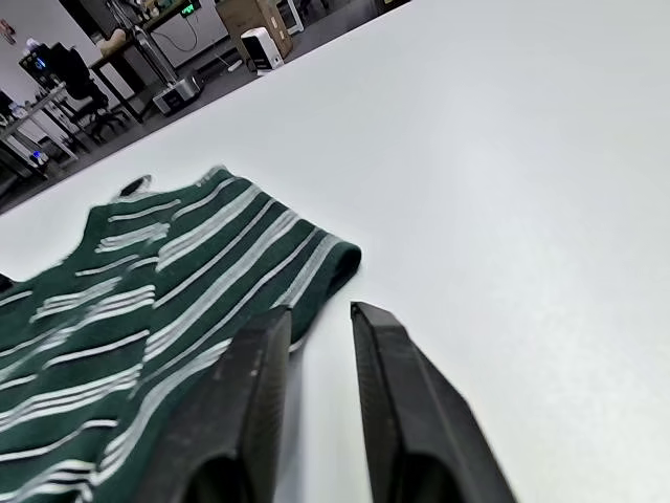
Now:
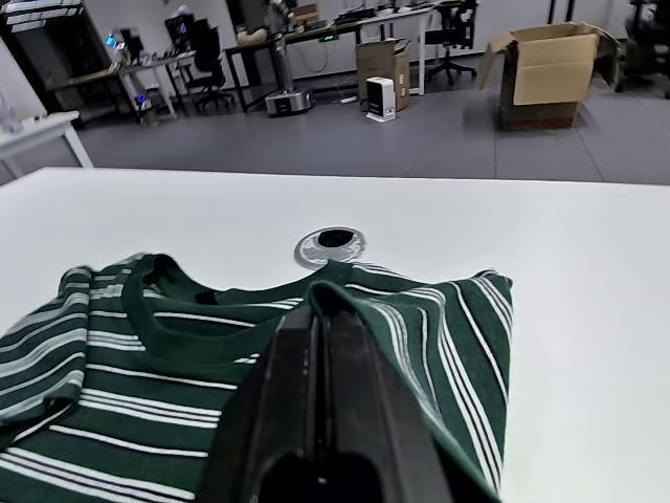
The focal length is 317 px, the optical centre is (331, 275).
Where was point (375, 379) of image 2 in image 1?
on the gripper
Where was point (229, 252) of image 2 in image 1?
[59, 245]
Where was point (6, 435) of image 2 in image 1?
out of view
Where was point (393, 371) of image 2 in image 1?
on the gripper
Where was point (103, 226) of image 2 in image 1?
out of view
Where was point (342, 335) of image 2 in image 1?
on the gripper
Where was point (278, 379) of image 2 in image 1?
on the gripper
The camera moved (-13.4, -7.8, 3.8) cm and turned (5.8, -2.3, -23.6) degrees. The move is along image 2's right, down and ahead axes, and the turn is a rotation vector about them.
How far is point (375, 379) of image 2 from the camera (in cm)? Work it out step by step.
In image 1: it moves with the camera, so can't triangulate
Depth by eye: about 6.2 cm
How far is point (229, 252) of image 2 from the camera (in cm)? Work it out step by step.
In image 1: (59, 245)
Lens distortion: small
With the camera's turn undone = (59, 245) rotated by (-5.8, 2.3, 23.6) degrees = (112, 178)
Parallax in x = 112 - 229 = -117 px
Pixels from centre = 112 - 331 = -219 px
Depth = (focal length * move right - pixels from centre * move ahead) / parallax = (317 * (-13.4) - (-219) * 3.8) / (-117) = (-4247.8 - (-832.2)) / (-117) = -3415.6 / (-117) = 29.2 cm
